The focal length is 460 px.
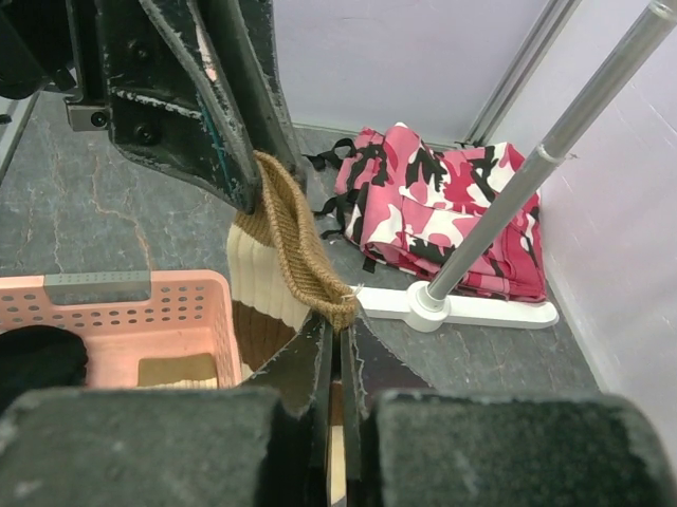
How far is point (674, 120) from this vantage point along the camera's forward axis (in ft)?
1.745

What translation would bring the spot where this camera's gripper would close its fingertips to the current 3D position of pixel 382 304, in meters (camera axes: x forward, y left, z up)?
(0.377, -0.051, -0.042)

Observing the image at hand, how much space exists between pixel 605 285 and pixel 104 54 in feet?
2.092

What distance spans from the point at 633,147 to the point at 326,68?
45.8cm

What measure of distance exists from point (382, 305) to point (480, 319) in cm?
13.2

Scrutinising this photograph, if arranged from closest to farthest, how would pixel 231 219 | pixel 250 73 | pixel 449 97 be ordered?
pixel 250 73, pixel 231 219, pixel 449 97

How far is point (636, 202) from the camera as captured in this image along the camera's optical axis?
0.571m

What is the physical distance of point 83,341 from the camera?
0.411 metres

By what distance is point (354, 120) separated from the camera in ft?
2.702

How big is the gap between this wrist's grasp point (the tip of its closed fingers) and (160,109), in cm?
9.6

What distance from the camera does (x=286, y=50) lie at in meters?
0.702

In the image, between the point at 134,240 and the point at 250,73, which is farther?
the point at 134,240

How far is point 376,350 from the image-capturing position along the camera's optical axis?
0.098 meters

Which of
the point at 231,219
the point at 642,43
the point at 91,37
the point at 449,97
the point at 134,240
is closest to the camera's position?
the point at 91,37

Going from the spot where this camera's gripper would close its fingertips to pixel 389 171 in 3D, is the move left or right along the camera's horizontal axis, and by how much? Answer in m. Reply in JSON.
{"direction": "right", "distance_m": 0.072}

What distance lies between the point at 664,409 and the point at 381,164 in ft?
1.505

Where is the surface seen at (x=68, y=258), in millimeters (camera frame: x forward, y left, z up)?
(474, 280, -5)

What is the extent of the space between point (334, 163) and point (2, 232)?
0.412 metres

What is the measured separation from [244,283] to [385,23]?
0.649m

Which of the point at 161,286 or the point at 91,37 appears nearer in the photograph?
the point at 91,37

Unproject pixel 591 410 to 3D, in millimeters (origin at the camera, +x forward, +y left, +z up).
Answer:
(32, -18, -11)

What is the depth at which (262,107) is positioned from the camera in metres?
0.146

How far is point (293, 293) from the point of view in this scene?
0.126 metres

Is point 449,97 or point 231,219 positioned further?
point 449,97

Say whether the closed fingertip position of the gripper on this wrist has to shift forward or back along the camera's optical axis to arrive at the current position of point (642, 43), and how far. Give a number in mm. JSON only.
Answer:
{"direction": "forward", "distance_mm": 141}

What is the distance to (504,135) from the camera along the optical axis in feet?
2.707

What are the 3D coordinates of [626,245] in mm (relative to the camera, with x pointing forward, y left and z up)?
(580, -371, 10)
